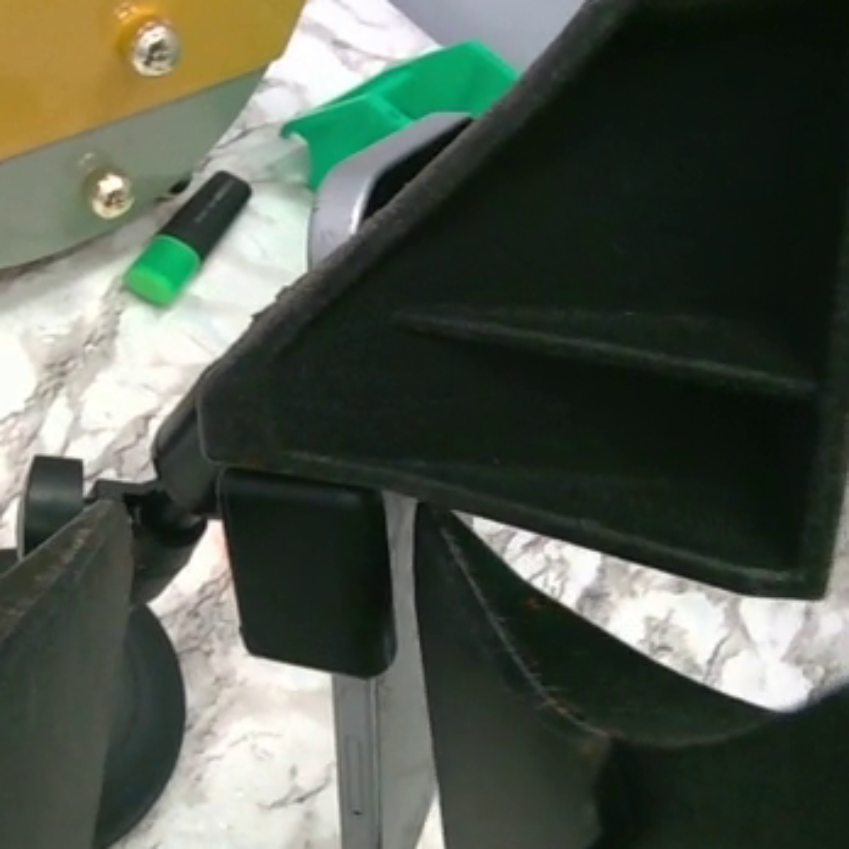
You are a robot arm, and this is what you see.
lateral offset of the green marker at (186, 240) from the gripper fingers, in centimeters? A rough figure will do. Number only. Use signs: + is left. 6
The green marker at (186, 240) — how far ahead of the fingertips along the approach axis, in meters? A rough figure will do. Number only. 0.29
